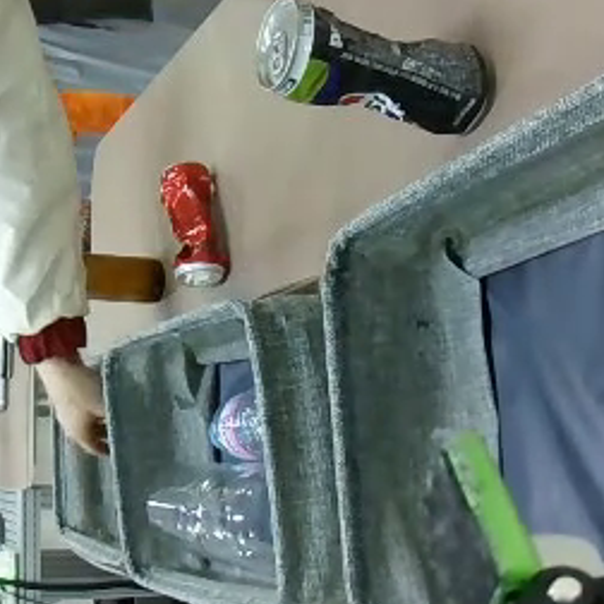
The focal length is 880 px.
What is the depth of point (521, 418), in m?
0.43
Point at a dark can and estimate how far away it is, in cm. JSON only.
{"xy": [430, 85], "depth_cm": 47.1}
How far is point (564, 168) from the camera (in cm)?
36.8
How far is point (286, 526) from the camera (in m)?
0.52
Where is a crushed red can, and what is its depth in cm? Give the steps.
Location: (202, 264)
Opposite edges: (184, 165), (206, 285)
Size in pixels = √((206 - 184)² + (285 - 165)²) = 122 px
True size ≈ 12.3 cm
Distance from the camera = focal length × true size / size in pixels = 880 × 12.3 / 122 = 88.7 cm
